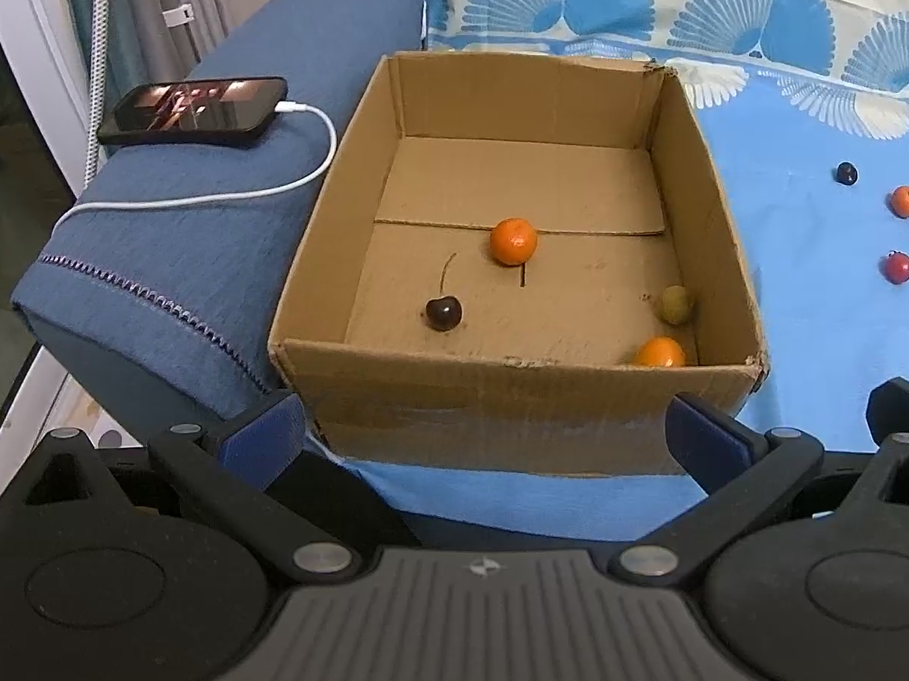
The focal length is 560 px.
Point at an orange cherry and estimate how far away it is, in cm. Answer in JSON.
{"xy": [514, 240], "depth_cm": 44.4}
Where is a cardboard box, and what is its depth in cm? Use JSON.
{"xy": [456, 142], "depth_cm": 56.4}
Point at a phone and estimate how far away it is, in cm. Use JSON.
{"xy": [187, 112], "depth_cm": 37.0}
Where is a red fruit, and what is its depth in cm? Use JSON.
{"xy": [896, 266], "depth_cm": 45.4}
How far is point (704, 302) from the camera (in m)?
0.376
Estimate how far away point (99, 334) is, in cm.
25.5
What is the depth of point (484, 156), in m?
0.550
